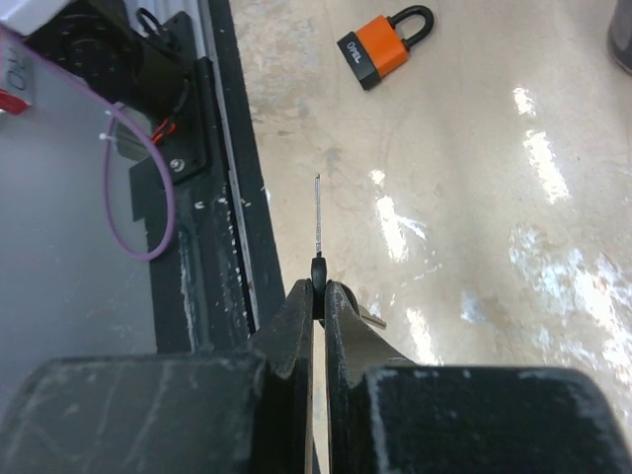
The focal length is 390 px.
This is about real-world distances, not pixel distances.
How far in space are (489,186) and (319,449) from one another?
0.228 m

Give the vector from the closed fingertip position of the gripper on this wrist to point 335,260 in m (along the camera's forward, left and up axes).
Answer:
(0.159, -0.010, 0.004)

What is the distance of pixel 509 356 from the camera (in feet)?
0.791

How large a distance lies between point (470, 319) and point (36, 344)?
0.506 metres

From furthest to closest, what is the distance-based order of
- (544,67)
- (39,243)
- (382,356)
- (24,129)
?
(24,129) > (39,243) > (544,67) > (382,356)

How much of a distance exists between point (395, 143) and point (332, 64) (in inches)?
3.94

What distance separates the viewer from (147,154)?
42.7 cm

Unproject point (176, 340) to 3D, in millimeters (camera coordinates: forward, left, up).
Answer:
(364, 139, -91)

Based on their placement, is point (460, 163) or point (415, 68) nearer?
point (460, 163)

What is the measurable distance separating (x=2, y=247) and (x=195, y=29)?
16.35 inches

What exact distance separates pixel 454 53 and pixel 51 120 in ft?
1.764

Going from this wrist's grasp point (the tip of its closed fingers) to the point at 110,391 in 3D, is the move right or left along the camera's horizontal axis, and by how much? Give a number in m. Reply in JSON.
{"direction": "left", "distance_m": 0.017}

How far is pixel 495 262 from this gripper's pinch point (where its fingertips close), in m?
0.154

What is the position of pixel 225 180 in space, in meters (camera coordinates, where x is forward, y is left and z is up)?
(0.374, 0.094, 0.060)

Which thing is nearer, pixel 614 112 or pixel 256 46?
pixel 614 112

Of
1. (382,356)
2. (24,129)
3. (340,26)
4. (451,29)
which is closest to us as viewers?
(382,356)

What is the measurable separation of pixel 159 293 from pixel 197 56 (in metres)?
0.254

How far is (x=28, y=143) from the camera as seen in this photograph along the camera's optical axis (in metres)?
0.556

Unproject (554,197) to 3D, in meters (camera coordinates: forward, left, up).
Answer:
(0.243, -0.145, 0.029)

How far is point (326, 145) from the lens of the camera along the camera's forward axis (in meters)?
0.328

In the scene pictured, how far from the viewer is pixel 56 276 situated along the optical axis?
0.472 meters

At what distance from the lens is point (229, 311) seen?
345 mm

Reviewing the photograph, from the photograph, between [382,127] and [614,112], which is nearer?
[614,112]

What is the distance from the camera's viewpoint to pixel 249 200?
1.182ft

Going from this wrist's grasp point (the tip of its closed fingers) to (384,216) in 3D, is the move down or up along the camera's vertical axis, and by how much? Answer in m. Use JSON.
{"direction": "up", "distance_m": 0.038}

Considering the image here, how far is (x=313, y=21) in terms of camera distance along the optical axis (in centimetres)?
35.4

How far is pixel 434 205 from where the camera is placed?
277 millimetres
